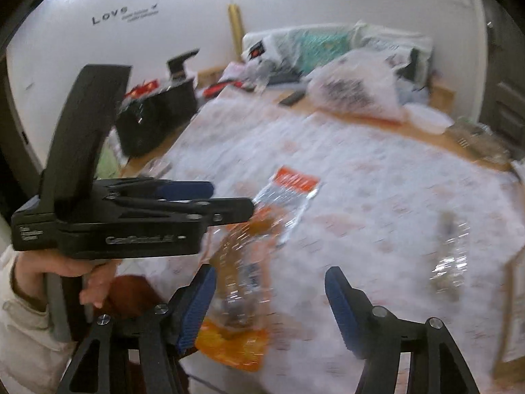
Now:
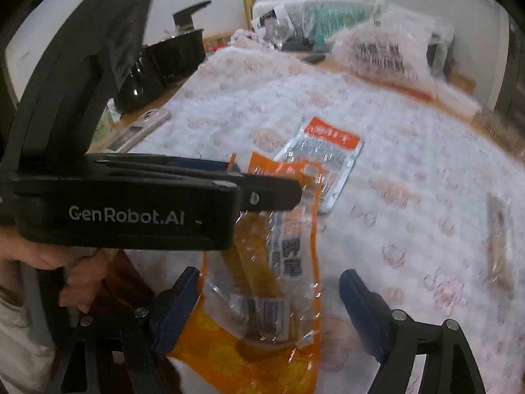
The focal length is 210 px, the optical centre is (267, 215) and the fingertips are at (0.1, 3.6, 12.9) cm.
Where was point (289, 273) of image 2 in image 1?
[251, 285]
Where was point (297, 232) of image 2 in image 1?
[259, 259]
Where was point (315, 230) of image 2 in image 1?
[271, 257]
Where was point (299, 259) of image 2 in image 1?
[258, 276]
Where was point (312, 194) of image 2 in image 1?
[271, 232]
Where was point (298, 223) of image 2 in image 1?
[259, 252]
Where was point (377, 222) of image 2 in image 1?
[320, 249]
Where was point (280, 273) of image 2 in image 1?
[246, 285]
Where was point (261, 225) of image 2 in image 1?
[236, 255]
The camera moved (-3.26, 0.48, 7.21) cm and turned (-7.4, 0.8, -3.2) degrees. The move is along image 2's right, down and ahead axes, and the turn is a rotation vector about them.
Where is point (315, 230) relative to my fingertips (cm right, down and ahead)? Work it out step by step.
Same point in image 1: (271, 257)
Lens distortion: small
Without the rotation = (271, 257) rotated by (7.4, -0.8, 3.2) degrees = (266, 229)
Shift in x = 266 - 315 = -49 px
Pixels from centre = 266 - 267 = -1 px
Depth = (focal length * move right - pixels from centre * move ahead) / shift = (210 * (-3.26) - (-1) * 7.21) / (-49) = (-684.6 - (-7.21)) / (-49) = -677.39 / (-49) = 13.8 cm
Right of the camera = (x - centre x) * depth / focal length = (315 - 267) * 13.8 / 210 = 3.2 cm
Down from the camera = (y - centre y) * depth / focal length = (230 - 215) * 13.8 / 210 = 1.0 cm
From the fingertips = (right, down, depth) - fingertips = (3.2, 1.0, 13.8) - (0.1, 3.6, 12.9) = (3.1, -2.6, 0.9) cm
Would closing now pinch that exact spot? no
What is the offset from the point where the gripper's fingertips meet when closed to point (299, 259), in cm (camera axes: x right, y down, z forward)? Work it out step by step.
Same point in image 1: (258, 276)
Lens distortion: small
Without the rotation = (258, 276) rotated by (7.4, -0.8, 3.2) degrees = (253, 247)
Shift in x = 253 - 299 = -46 px
Pixels from centre = 253 - 267 = -14 px
Depth = (focal length * move right - pixels from centre * move ahead) / shift = (210 * (-3.26) - (-14) * 7.21) / (-46) = (-684.6 - (-100.94)) / (-46) = -583.66 / (-46) = 12.7 cm
Right of the camera = (x - centre x) * depth / focal length = (299 - 267) * 12.7 / 210 = 1.9 cm
Down from the camera = (y - centre y) * depth / focal length = (259 - 215) * 12.7 / 210 = 2.7 cm
From the fingertips = (right, down, depth) - fingertips = (1.9, 2.7, 12.7) - (0.1, 3.6, 12.9) = (1.8, -0.9, -0.2) cm
Would closing now pinch that exact spot? yes
